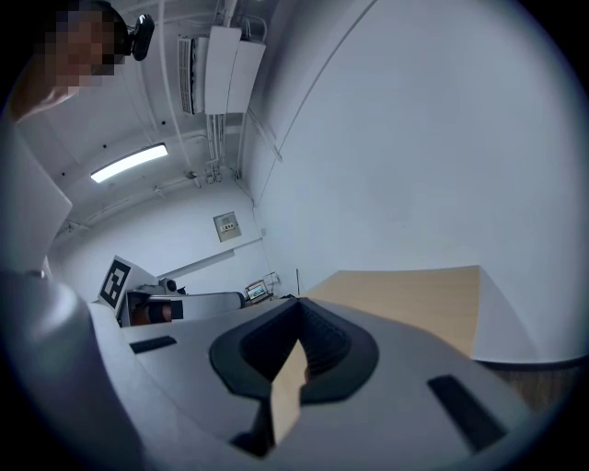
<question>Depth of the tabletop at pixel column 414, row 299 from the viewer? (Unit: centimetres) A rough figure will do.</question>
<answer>42 cm</answer>
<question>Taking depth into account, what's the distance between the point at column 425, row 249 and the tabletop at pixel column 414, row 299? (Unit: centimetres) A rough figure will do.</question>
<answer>26 cm</answer>
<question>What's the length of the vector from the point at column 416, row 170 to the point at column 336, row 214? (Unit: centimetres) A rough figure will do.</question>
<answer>60 cm</answer>
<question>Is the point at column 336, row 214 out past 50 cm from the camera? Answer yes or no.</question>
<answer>Yes</answer>
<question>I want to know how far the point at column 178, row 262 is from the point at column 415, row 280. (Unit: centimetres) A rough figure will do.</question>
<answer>351 cm</answer>
